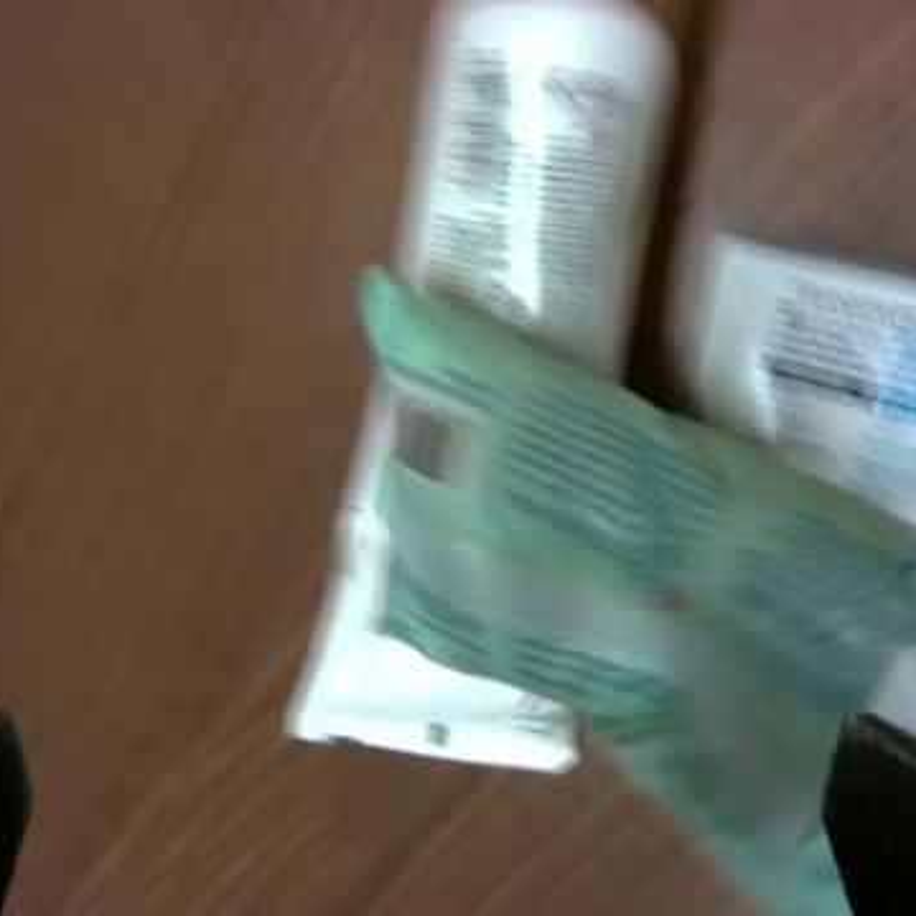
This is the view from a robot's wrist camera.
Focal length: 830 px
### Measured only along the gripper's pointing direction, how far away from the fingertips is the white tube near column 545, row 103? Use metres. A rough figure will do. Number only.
0.10

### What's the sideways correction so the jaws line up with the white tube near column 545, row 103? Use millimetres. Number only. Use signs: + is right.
+24

